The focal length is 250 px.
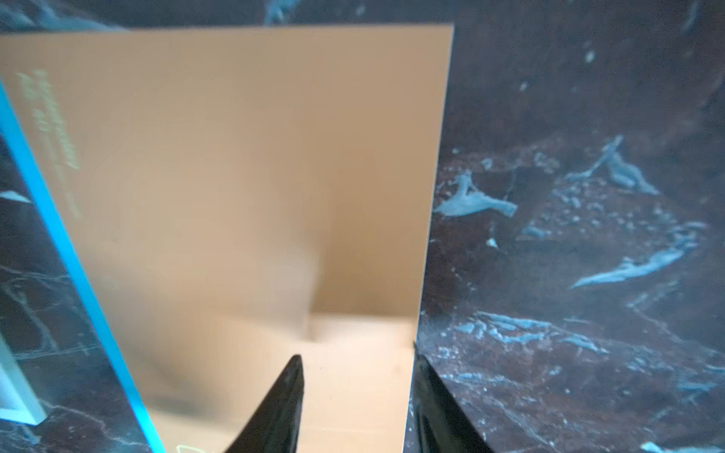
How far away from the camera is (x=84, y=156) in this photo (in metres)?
0.094

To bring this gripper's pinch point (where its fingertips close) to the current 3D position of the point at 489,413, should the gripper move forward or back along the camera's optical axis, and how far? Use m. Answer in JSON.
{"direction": "forward", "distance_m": 0.026}

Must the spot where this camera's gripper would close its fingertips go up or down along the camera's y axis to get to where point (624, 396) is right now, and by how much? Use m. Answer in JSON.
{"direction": "down", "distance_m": 0.019}

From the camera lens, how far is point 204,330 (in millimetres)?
120

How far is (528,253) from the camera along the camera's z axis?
9.0 cm

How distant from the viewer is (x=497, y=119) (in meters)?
0.076

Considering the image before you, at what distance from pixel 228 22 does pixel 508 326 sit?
0.139m

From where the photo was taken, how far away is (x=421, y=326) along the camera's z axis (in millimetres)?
107

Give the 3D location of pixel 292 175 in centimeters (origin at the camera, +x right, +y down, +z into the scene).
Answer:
(-2.2, -1.6, 8.9)

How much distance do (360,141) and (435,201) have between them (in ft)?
0.104

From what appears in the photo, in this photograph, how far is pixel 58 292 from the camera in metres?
0.122

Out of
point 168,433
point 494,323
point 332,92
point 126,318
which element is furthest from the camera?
point 168,433

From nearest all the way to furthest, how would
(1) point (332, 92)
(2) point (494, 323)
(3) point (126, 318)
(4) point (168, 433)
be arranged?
(1) point (332, 92) → (2) point (494, 323) → (3) point (126, 318) → (4) point (168, 433)

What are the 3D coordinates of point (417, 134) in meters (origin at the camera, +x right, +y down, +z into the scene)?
(0.019, -0.026, 0.080)

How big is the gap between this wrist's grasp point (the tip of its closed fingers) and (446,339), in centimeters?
4.0

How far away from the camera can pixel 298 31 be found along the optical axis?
7.3cm

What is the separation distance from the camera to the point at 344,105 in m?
0.079

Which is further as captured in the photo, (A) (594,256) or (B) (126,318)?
(B) (126,318)

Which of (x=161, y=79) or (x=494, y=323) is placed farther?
(x=494, y=323)

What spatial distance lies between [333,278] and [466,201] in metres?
0.056

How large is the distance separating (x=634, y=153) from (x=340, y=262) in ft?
0.323

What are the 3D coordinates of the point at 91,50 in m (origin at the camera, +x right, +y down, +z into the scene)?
(-0.085, -0.051, 0.081)

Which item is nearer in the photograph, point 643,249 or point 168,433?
point 643,249

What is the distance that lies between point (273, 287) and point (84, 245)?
8.4cm

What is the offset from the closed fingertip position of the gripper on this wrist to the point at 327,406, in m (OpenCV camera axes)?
(-0.015, 0.037, 0.035)

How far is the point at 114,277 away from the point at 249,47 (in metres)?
0.112

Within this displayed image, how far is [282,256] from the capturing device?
0.331ft
